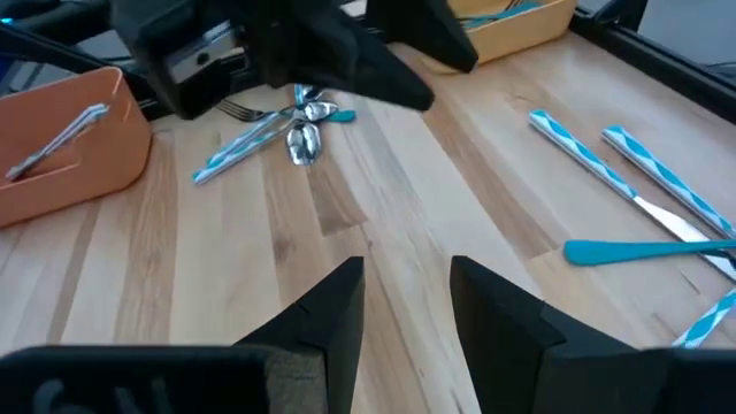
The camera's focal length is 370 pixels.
real distance point (x=528, y=276) to point (x=557, y=291) - 20 mm.
point (x=487, y=237) depth (from camera) - 284 mm.
range to point (x=363, y=375) - 234 mm.
